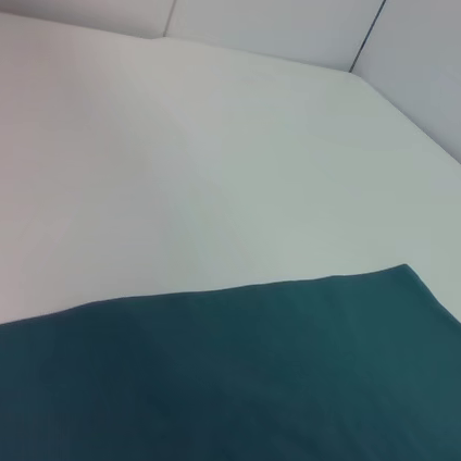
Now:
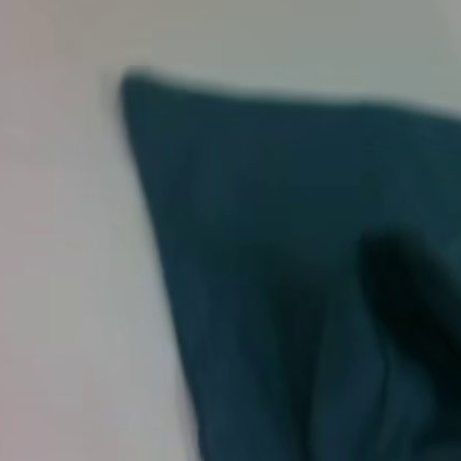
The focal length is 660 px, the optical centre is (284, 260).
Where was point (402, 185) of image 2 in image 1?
[141, 380]
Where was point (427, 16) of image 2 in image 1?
[146, 191]
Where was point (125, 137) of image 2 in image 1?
out of view
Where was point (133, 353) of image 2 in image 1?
out of view
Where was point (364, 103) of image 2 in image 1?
[89, 302]
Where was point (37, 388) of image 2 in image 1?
out of view
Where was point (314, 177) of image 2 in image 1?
[38, 405]
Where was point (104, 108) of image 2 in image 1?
out of view
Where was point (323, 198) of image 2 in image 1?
[51, 427]
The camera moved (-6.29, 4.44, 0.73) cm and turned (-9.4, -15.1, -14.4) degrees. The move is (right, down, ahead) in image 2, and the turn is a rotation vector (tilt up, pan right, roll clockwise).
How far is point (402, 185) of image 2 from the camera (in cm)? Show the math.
In image 1: (141, 380)
Lens distortion: small
Without the rotation = (141, 380) rotated by (9.4, 15.1, 14.4) degrees = (306, 253)
Disparity in x = 306 - 402 = -96 px
Pixels from centre = 306 - 284 = 22 px
Depth = (focal length * move right - pixels from centre * move ahead) / disparity = (660 * (-6.29) - 22 * 0.73) / (-96) = (-4151.4 - 16.06) / (-96) = -4167.46 / (-96) = 43.4 cm
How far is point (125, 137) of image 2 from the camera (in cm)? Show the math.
In image 1: out of view, so can't triangulate
Depth: about 36.6 cm
